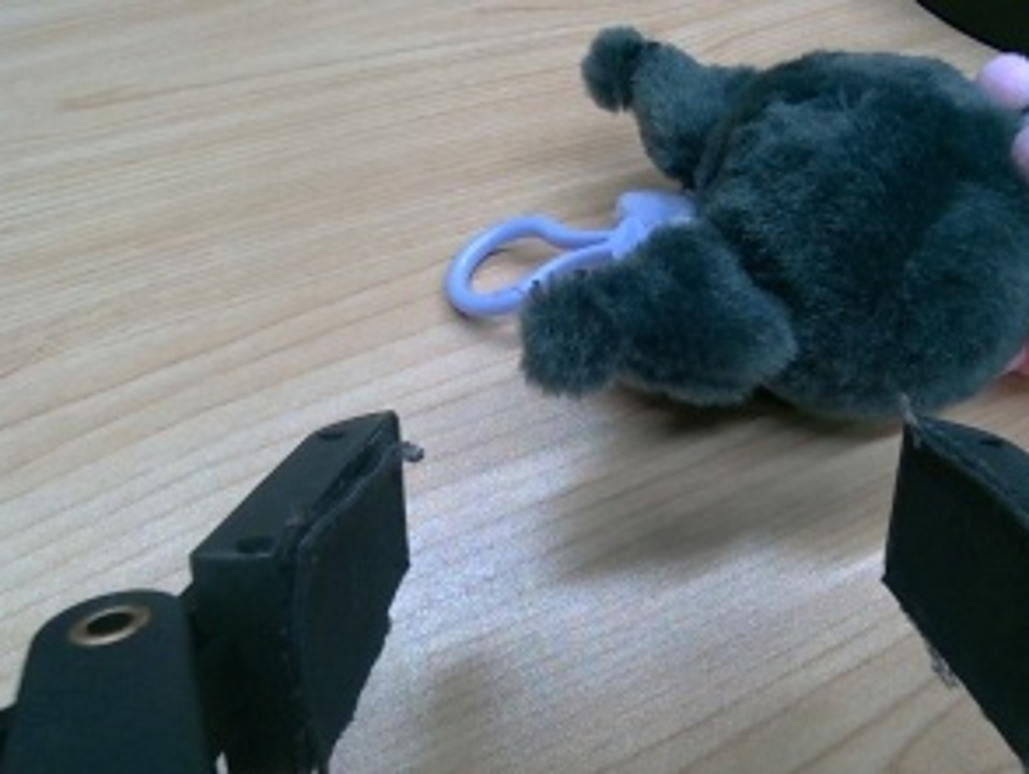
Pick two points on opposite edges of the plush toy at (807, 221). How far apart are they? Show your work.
True size ~ 5.9 cm
Edges: (789, 402), (824, 53)
Apparent size = sqrt((824 - 789)**2 + (402 - 53)**2) = 351 px
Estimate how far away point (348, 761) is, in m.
0.11
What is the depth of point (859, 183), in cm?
11.1
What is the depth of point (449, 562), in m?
0.13
